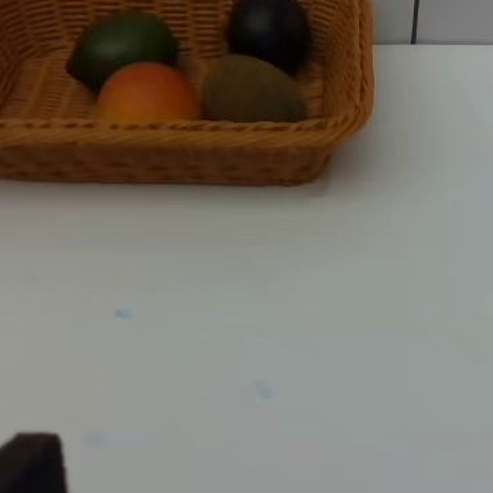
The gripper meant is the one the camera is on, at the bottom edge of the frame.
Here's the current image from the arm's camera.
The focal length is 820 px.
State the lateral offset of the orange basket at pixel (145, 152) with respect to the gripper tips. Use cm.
Left 10.1 cm.

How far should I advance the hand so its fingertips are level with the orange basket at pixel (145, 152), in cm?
Roughly 35.4 cm.

